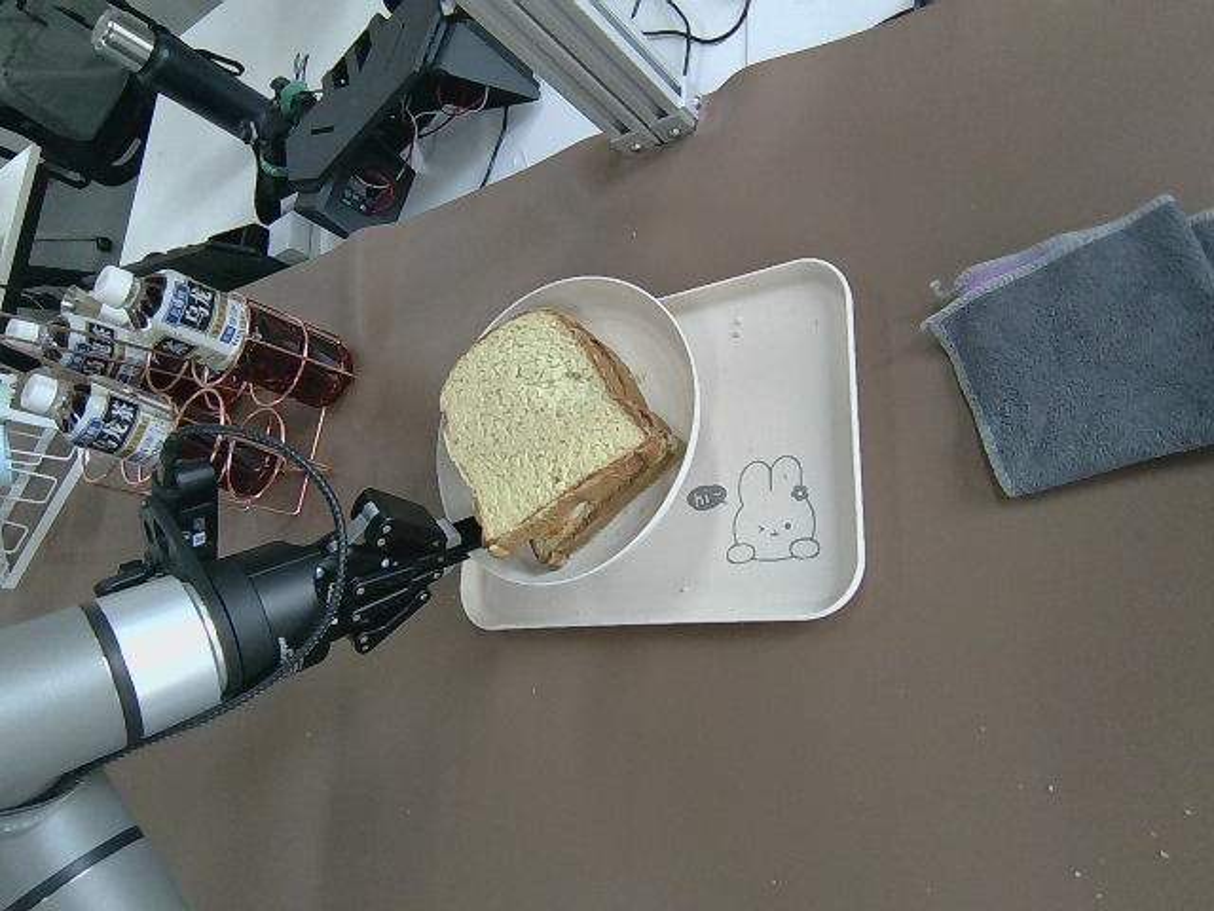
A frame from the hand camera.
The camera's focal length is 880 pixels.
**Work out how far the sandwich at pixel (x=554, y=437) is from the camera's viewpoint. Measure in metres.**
0.535 metres.

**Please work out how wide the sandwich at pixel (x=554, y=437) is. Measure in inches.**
5.0 inches.

